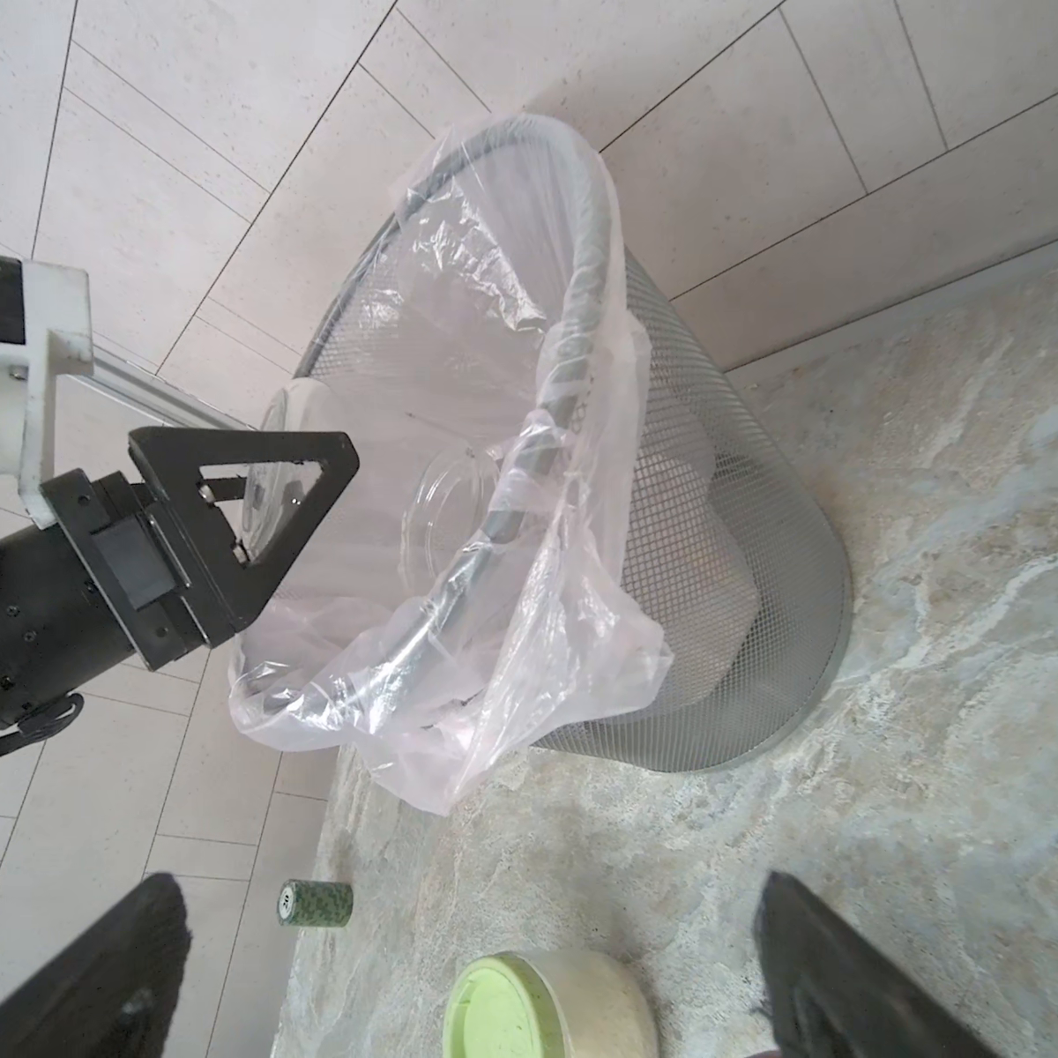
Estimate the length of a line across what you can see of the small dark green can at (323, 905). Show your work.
Physical size ≈ 7.8 cm
Edge pixels: (276, 902), (352, 907)
Size in the image = √((352 − 276)² + (907 − 902)²) = 76 px
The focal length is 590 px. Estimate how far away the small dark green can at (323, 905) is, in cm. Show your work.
Depth = focal length × physical size ÷ size in the image = 590 × 7.8 ÷ 76 = 60.6 cm
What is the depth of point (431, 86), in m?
0.34
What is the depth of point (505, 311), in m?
0.30
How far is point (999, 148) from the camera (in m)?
0.31
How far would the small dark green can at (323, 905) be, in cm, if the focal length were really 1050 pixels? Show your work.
Depth = focal length × physical size ÷ size in the image = 1050 × 7.8 ÷ 76 = 107.8 cm
